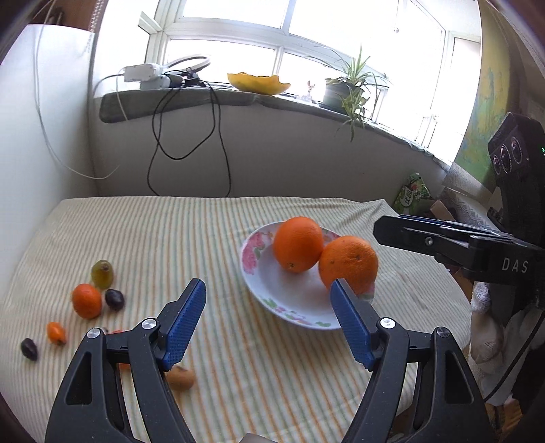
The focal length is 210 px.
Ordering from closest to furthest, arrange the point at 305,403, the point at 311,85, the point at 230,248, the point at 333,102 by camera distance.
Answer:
1. the point at 305,403
2. the point at 230,248
3. the point at 333,102
4. the point at 311,85

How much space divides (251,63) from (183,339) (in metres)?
1.39

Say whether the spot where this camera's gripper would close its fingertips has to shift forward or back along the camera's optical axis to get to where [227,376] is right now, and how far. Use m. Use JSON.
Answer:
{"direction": "forward", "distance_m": 0.023}

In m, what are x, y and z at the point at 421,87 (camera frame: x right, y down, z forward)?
(1.406, -1.277, 1.211)

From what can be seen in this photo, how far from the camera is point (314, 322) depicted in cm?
19.0

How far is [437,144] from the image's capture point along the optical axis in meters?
1.49

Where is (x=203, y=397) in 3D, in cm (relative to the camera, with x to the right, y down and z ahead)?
(-5.7, 15.0, 13.2)

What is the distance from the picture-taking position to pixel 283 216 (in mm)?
382

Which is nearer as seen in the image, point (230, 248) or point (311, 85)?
point (230, 248)

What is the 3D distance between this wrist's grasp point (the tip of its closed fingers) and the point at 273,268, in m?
0.14

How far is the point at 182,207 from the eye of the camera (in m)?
0.34

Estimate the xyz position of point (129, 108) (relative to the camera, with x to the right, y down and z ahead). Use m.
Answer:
(-0.352, -0.297, 0.380)

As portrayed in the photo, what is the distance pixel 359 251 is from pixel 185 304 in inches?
7.58

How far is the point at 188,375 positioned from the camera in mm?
133

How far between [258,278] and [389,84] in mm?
1811

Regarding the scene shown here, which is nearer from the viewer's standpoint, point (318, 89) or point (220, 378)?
point (220, 378)

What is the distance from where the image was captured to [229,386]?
146mm

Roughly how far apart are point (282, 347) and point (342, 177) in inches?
25.28

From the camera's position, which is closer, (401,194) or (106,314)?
(106,314)

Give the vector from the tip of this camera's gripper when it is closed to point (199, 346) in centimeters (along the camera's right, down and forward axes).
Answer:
(-6.7, 8.2, 4.2)

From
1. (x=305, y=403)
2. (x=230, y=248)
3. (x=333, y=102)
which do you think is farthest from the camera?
(x=333, y=102)

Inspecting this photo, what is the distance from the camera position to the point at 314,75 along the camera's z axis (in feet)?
3.58

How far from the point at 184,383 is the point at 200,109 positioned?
0.54 meters

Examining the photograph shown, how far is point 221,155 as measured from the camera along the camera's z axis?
1.785 feet

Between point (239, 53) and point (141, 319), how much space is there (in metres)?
1.37

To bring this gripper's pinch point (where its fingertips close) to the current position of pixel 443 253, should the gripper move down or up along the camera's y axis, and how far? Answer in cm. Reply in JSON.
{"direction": "up", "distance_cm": 2.1}

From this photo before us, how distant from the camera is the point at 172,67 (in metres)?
0.69
